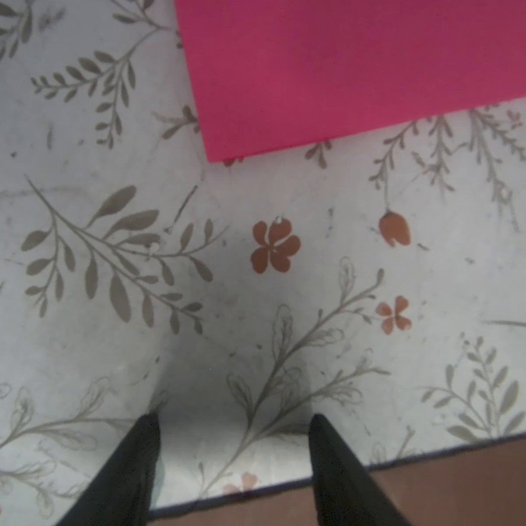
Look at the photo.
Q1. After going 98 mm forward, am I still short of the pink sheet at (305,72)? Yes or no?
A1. no

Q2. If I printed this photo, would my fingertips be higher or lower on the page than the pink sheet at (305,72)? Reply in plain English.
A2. The fingertips are lower in the photo.

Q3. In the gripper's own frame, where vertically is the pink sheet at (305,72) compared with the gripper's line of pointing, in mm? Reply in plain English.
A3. Around 96 mm up, I think.

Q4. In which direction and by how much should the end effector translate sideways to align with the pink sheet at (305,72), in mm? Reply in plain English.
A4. From here, 22 mm right.

